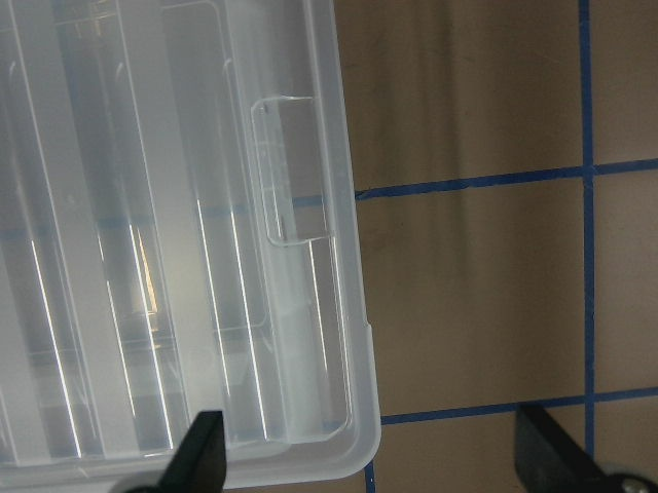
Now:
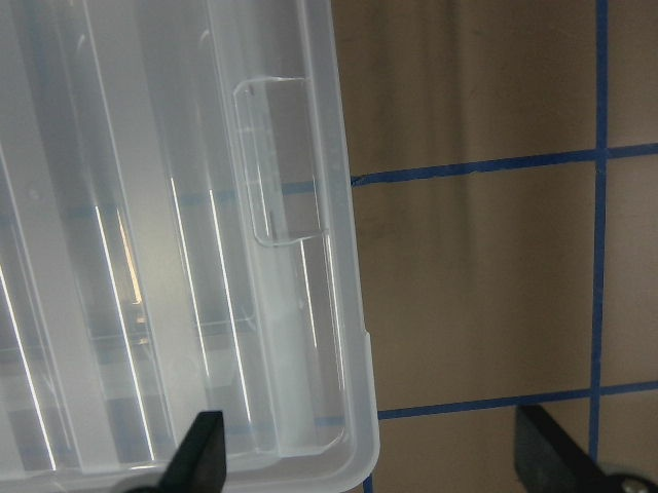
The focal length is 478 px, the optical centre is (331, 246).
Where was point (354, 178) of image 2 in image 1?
[357, 192]
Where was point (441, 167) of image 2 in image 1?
[439, 183]
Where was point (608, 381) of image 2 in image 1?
[601, 388]
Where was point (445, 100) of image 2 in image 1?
[442, 122]
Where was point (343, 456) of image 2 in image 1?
[347, 440]
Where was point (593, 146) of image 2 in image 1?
[580, 163]
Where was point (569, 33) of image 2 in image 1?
[554, 61]
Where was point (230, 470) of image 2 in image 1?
[244, 454]
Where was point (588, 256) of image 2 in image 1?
[579, 266]
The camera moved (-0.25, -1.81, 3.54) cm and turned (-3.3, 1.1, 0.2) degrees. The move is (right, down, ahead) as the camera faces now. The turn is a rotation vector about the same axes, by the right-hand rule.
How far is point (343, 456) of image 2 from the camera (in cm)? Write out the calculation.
Same point in image 1: (347, 440)
Lens distortion: small
Corrected for the turn = (347, 440) rotated by (3.3, -1.1, -0.2) degrees = (338, 409)
Parallax in y = 409 - 456 = -47 px
Pixels from centre = 409 - 246 = 163 px
Depth = (focal length · move down - pixels from centre · move ahead) / parallax = (478 · (-1.81) - 163 · 3.54) / (-47) = (-865.18 - 577.02) / (-47) = -1442.2 / (-47) = 30.7 cm
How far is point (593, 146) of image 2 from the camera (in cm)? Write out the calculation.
Same point in image 1: (580, 163)
Lens distortion: small
Corrected for the turn = (580, 163) rotated by (3.3, -1.1, -0.2) degrees = (571, 134)
Parallax in x = 571 - 593 = -22 px
Pixels from centre = 571 - 331 = 240 px
Depth = (focal length · move right - pixels from centre · move ahead) / parallax = (478 · (-0.25) - 240 · 3.54) / (-22) = (-119.5 - 849.6) / (-22) = -969.1 / (-22) = 44.1 cm
